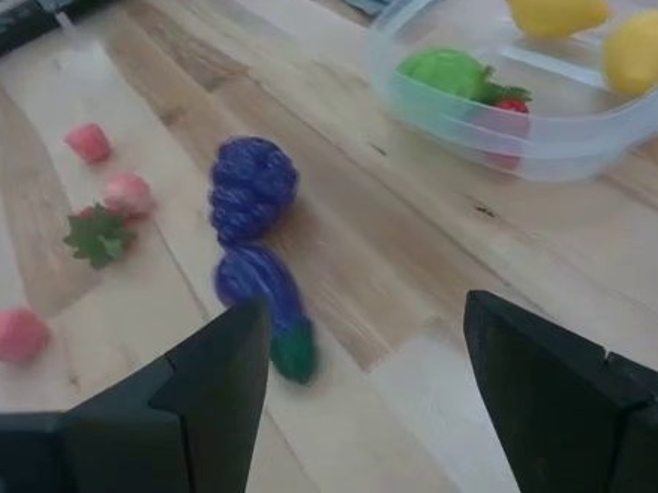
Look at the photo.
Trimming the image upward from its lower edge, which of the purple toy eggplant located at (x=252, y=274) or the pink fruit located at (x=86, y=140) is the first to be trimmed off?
The purple toy eggplant
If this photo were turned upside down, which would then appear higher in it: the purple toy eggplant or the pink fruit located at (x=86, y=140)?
The purple toy eggplant
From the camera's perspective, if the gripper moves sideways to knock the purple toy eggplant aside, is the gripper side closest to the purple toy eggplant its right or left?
Left
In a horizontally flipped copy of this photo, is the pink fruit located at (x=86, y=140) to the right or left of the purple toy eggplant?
Right
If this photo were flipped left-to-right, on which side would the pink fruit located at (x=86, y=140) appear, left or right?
Right
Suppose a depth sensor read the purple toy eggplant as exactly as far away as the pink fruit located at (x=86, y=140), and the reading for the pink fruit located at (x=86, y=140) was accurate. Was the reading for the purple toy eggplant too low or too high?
Too high
